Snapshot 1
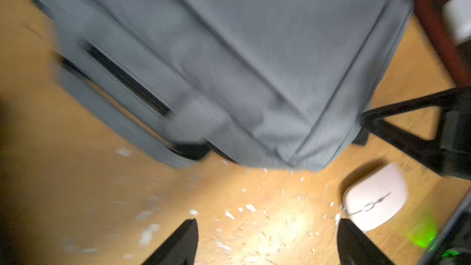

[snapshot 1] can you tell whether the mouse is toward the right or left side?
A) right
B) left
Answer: A
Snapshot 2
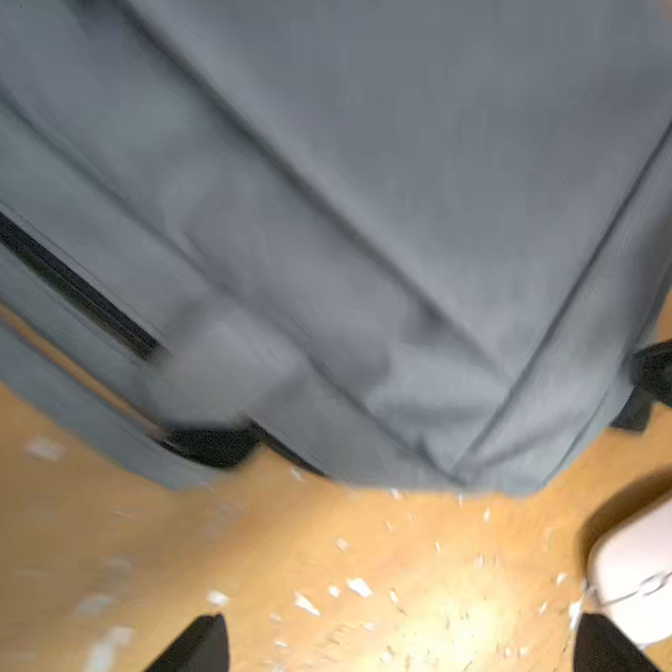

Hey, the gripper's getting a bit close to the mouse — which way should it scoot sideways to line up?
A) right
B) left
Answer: A
